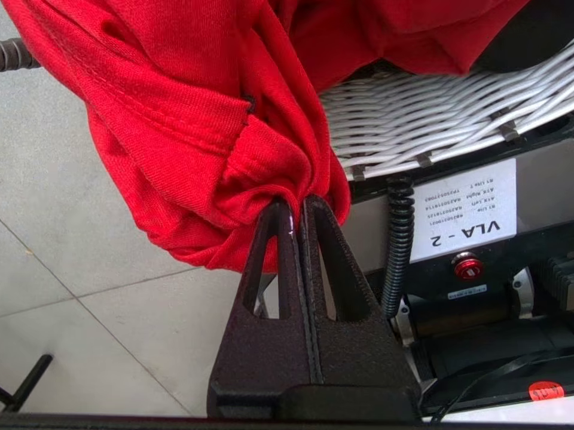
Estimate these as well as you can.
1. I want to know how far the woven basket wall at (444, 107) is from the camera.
0.240 m
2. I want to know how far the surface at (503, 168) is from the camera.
0.335 m
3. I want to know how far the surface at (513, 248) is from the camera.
0.397 m
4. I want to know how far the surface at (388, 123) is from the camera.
0.247 m
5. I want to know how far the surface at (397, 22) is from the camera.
0.161 m
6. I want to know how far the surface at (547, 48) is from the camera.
0.215 m
